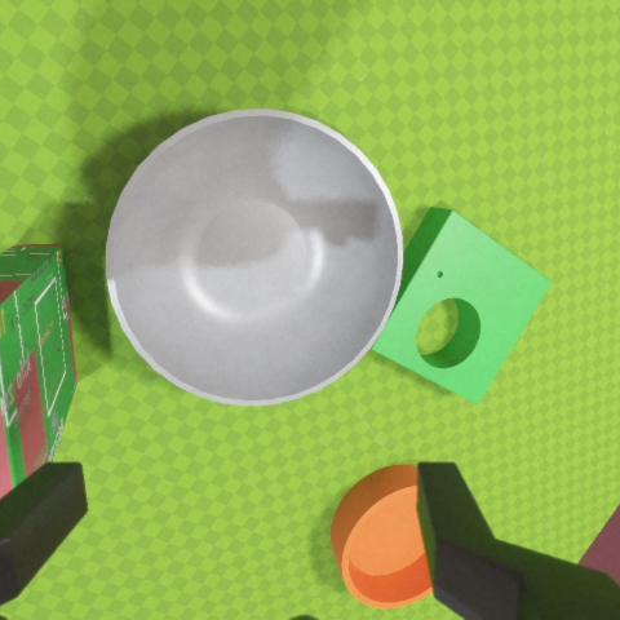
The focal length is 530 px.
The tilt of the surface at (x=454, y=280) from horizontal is 0°.
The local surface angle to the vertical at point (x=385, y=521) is 90°.
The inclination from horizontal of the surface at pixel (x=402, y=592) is 89°.
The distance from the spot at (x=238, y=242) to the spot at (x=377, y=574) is 26.7 cm.
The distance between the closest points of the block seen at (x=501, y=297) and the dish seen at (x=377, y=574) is 6.1 cm.
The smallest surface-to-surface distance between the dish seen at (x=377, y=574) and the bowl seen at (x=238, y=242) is 10.0 cm.
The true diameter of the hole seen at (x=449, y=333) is 4.7 cm.
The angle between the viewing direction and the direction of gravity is 22°.
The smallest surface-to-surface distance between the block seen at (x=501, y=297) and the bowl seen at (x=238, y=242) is 1.4 cm.
